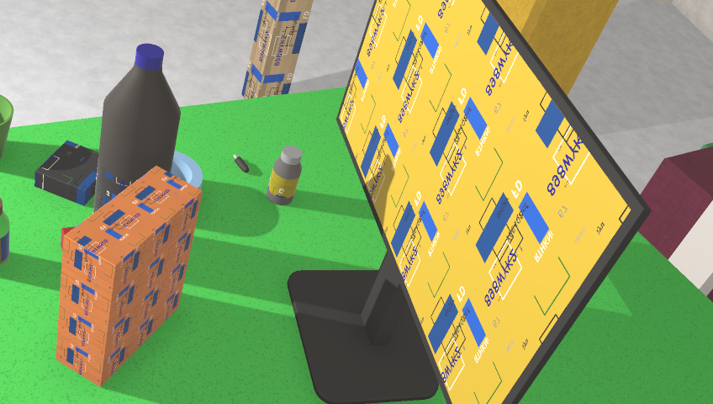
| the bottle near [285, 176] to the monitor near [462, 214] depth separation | 37.3 cm. |
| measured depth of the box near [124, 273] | 81.7 cm. |
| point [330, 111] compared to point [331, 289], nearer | Point [331, 289]. |
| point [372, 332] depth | 105.6 cm. |
